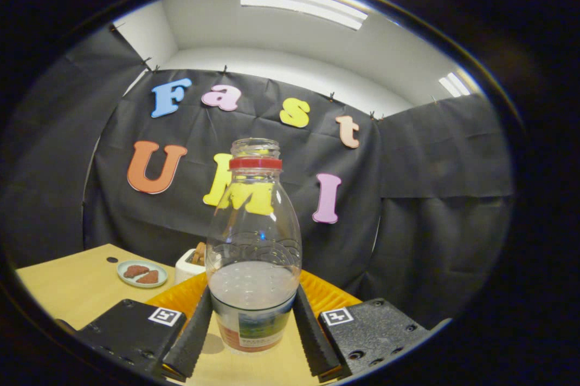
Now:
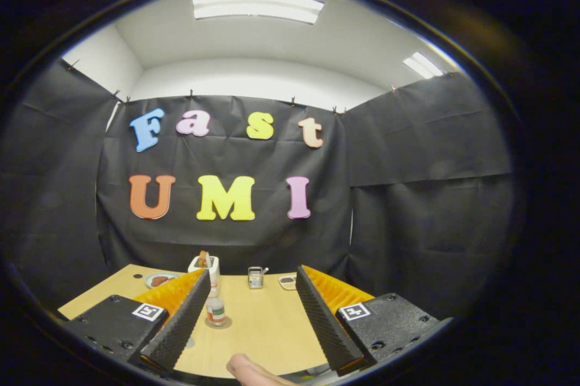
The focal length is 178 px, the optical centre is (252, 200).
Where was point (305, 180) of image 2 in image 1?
[338, 180]
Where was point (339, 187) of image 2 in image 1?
[369, 195]
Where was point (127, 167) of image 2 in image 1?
[136, 131]
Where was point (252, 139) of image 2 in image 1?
[284, 125]
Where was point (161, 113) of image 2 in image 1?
[188, 83]
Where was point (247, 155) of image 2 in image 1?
[277, 140]
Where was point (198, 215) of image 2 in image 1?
[205, 199]
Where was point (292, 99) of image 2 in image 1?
[331, 95]
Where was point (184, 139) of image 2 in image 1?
[207, 111]
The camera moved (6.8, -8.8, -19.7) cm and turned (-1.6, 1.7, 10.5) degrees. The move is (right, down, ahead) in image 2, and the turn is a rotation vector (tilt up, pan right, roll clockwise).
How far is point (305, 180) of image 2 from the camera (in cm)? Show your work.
Same point in image 1: (338, 180)
Lens distortion: too large to triangulate
Estimated depth ≈ 111.4 cm
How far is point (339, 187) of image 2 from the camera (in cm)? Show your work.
Same point in image 1: (369, 195)
Lens distortion: too large to triangulate
Estimated depth ≈ 114.2 cm
